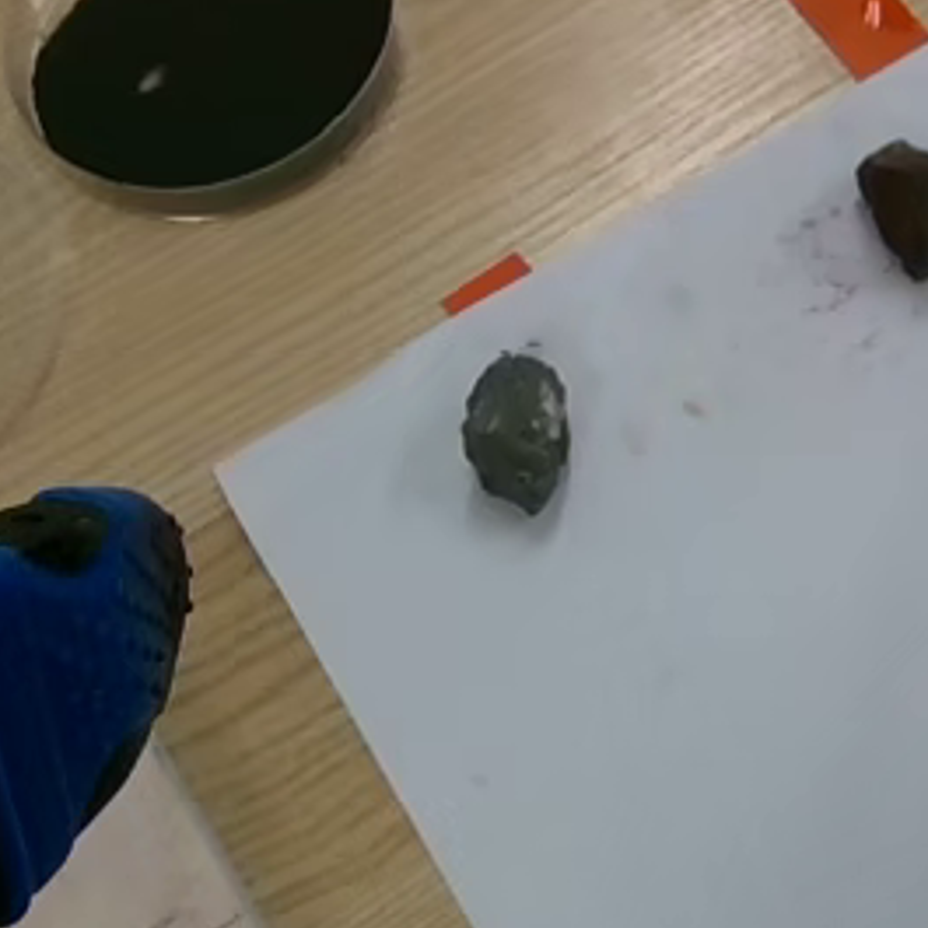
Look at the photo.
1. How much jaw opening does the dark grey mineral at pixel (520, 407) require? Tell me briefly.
Somewhere near 20mm.
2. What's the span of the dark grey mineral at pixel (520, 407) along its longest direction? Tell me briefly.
Roughly 28mm.
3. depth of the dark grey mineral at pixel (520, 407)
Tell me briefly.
Close to 256mm.
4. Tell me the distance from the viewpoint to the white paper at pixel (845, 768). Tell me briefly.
Roughly 251mm from the viewpoint.
